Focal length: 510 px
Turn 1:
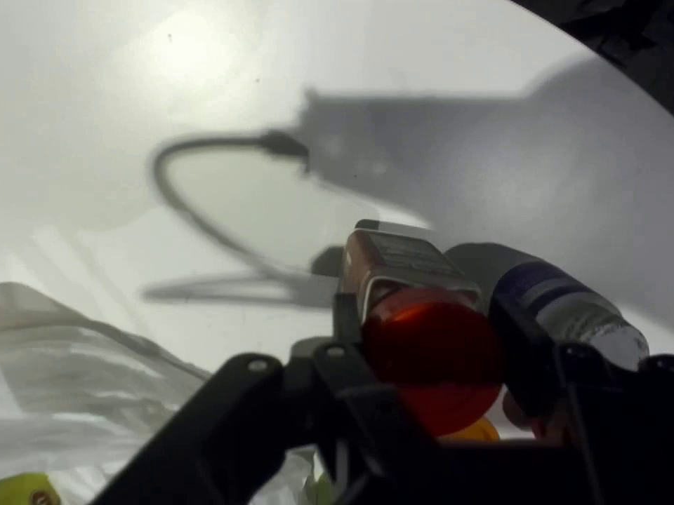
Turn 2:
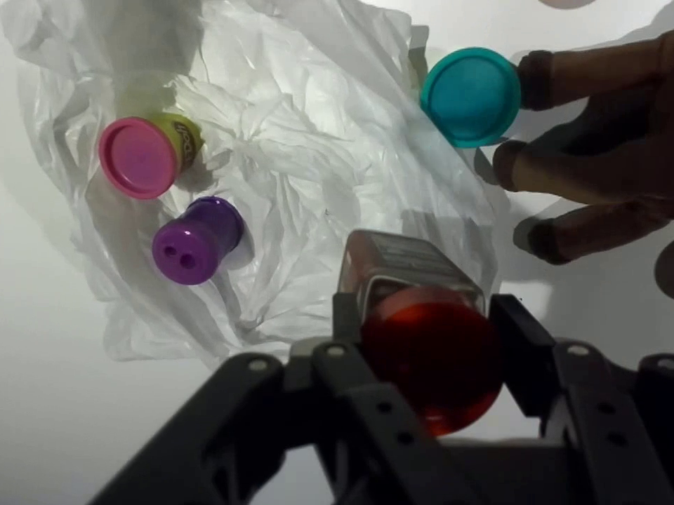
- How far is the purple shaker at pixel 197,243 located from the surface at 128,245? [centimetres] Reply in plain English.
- roughly 4.7 cm
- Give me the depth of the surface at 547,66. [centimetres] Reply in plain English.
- Close to 28.8 cm.
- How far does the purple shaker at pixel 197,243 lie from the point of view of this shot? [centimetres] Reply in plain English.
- 32.6 cm.
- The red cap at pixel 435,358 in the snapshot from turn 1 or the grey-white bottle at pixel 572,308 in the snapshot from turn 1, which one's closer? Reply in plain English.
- The red cap is the nearer one.
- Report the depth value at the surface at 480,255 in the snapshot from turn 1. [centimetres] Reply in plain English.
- I'd estimate 29.8 cm.
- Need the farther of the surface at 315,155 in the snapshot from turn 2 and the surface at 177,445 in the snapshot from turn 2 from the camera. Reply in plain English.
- That would be the surface at 315,155 in the snapshot from turn 2.
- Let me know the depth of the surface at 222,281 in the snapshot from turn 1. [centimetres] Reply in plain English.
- The camera is 29.2 cm from the surface at 222,281 in the snapshot from turn 1.
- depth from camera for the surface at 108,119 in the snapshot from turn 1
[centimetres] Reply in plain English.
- The depth is 26.0 cm.
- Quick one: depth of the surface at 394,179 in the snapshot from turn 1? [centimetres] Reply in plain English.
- Estimated at 28.0 cm.
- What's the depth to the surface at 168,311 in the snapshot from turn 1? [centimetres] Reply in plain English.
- Depth: 29.5 cm.
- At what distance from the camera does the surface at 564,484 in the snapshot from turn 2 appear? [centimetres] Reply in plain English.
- Somewhere near 8.6 cm.
